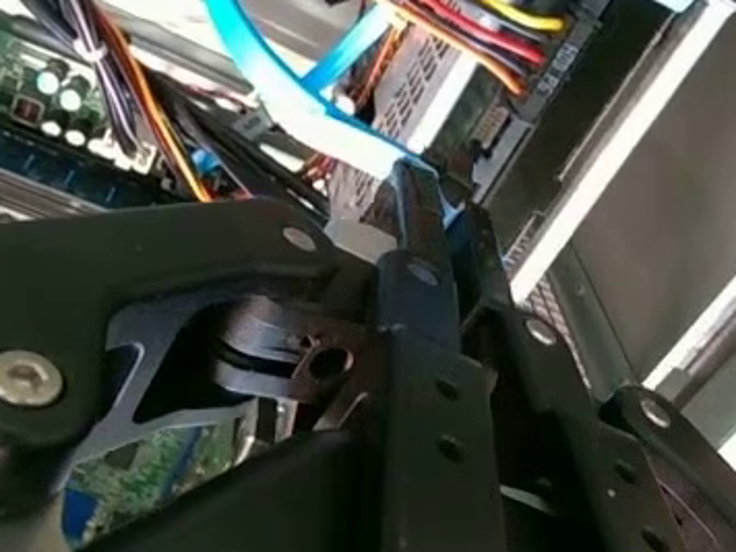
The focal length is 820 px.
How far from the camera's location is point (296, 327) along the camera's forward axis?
111mm

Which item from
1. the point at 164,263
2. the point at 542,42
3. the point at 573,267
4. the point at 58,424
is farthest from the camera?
the point at 573,267

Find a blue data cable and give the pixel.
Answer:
(255, 36)

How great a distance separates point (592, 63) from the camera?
17.5cm

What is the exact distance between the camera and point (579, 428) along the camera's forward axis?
9.8 centimetres

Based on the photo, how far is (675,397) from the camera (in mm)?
202

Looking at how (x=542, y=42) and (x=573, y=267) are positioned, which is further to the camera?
(x=573, y=267)

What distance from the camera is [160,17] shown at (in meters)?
0.314

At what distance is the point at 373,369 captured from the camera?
98 mm

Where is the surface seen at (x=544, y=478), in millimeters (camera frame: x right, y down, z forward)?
(21, 24, 97)

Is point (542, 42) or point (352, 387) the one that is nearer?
point (352, 387)

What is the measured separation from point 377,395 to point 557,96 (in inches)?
4.32

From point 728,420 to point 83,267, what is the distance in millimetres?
170

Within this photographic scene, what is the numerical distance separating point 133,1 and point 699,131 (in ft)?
0.689

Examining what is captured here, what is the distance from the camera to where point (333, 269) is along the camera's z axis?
4.58 inches

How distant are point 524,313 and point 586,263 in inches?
7.12

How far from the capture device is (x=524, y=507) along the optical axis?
3.62 inches

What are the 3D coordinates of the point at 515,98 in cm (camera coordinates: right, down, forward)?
(3.1, -3.7, 17.0)
